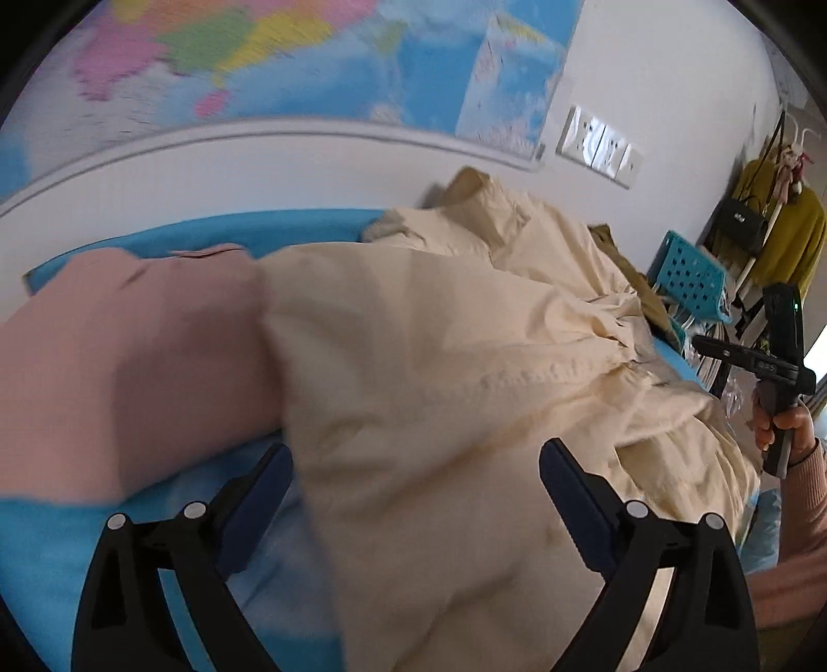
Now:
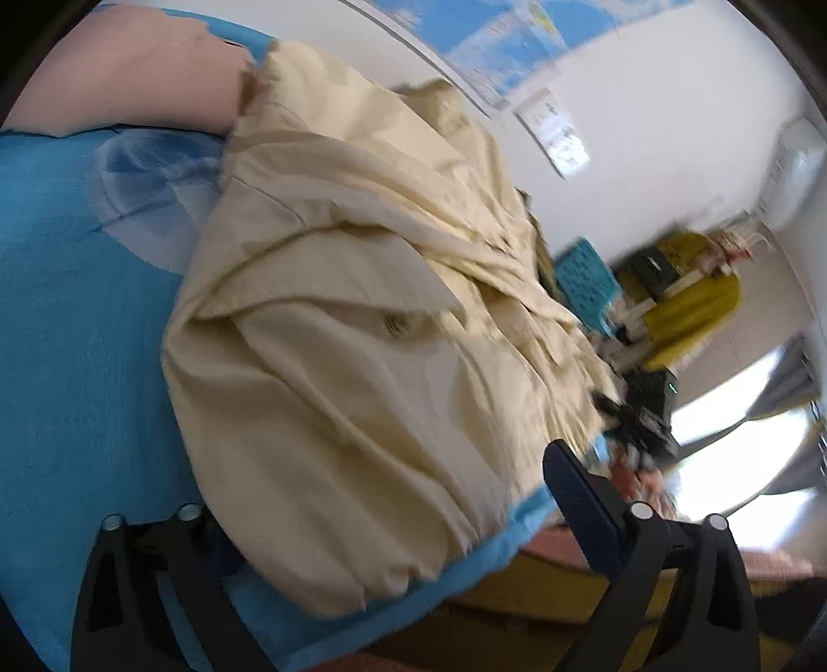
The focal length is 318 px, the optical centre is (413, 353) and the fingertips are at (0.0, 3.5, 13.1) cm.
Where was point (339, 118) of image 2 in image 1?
[394, 338]
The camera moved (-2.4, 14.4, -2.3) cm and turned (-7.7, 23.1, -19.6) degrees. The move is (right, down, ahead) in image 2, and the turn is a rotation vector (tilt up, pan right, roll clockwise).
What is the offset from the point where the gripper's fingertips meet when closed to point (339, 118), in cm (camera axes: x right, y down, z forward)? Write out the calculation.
Same point in image 1: (394, 338)
Lens distortion: too large to triangulate
Estimated depth ≈ 19.8 cm
Right of the camera ≈ -5.9 cm
Down from the camera ≈ -18.9 cm
From the fingertips = (right, down, depth) − fingertips = (-5.9, -18.9, 19.8) − (0.0, 3.5, 13.1) = (-5.9, -22.4, 6.7) cm
Between the fingers? no
